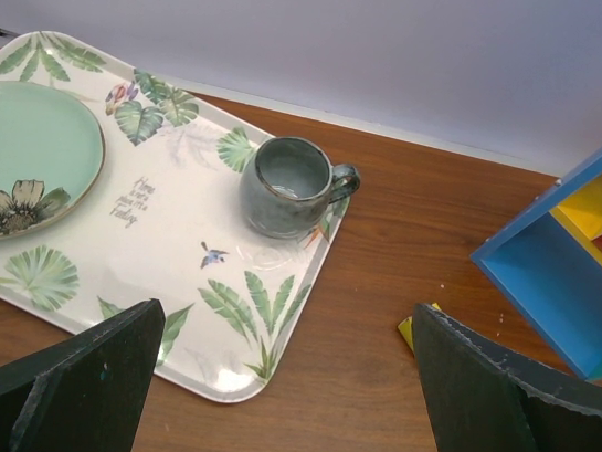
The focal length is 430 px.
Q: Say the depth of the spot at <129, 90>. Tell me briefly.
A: The camera is separated from the spot at <129, 90> by 0.543 m.
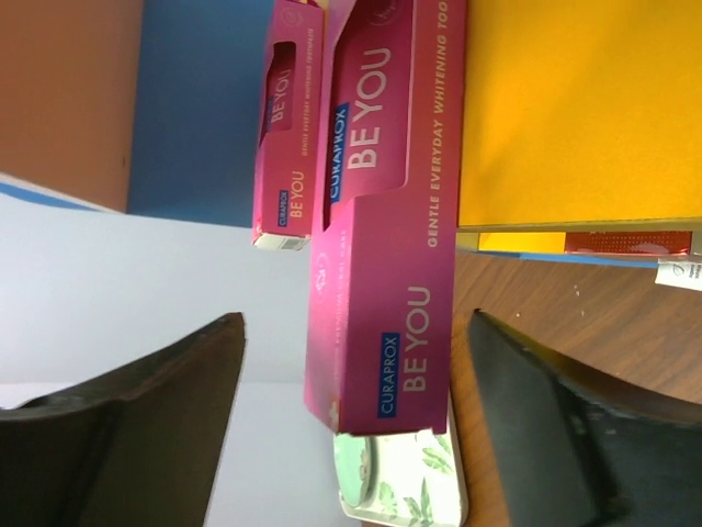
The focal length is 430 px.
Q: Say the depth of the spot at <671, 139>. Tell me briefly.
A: The camera is separated from the spot at <671, 139> by 0.068 m.
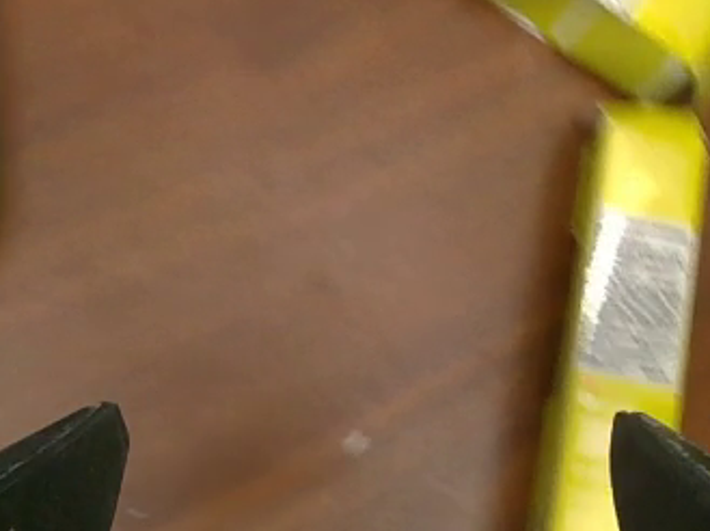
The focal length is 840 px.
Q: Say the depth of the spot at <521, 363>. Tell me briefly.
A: The camera is separated from the spot at <521, 363> by 0.297 m.
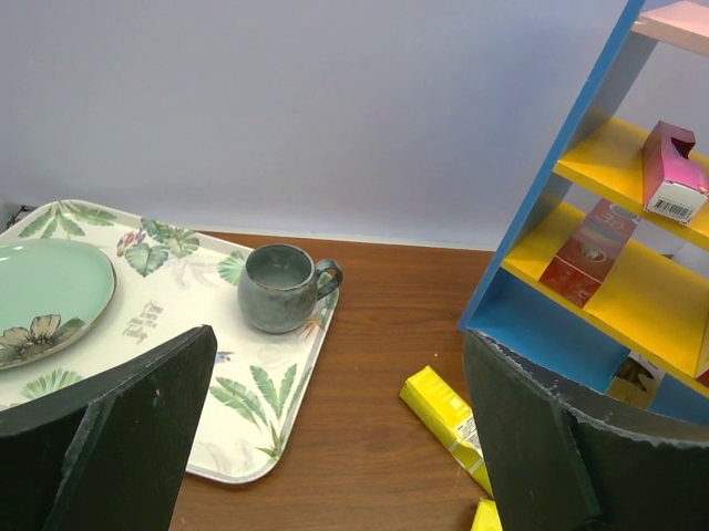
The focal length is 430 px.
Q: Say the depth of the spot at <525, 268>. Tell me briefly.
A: The camera is separated from the spot at <525, 268> by 0.503 m.
